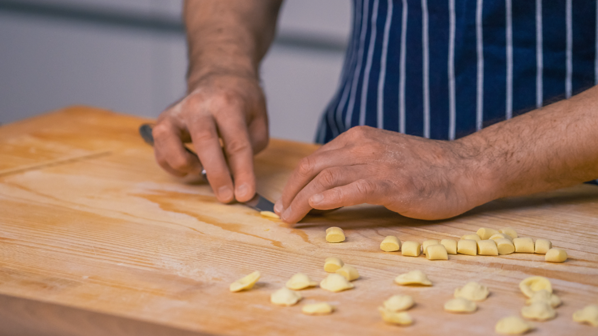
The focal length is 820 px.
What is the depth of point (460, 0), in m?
0.800
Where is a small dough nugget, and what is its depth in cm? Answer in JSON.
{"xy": [413, 278], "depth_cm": 56.6}
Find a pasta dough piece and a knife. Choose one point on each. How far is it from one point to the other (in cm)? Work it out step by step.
Pasta dough piece: pixel (472, 292), depth ≈ 54.9 cm
Knife: pixel (251, 202), depth ≈ 71.9 cm
Difference in the image plane ≈ 16.6 cm
Depth difference = 71.9 - 54.9 = 17.0 cm
Straight-line distance = √(difference in the image plane² + depth difference²) = √(16.6² + 17.0²) = 23.8 cm
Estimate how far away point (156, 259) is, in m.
0.606
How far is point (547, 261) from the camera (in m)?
0.602
